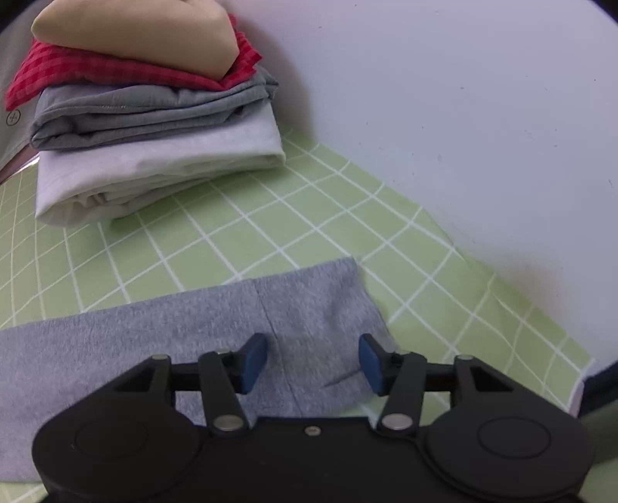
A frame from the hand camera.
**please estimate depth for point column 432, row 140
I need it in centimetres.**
Maybe 23.0 cm.

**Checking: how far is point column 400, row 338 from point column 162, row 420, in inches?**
It comes to 6.5 in.

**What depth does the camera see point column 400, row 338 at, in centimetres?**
Close to 18.8 cm.

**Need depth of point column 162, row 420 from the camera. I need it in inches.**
Somewhere near 2.0 in.

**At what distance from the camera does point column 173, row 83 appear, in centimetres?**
Approximately 18.6 cm.

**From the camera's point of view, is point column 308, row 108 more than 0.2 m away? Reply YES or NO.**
YES.

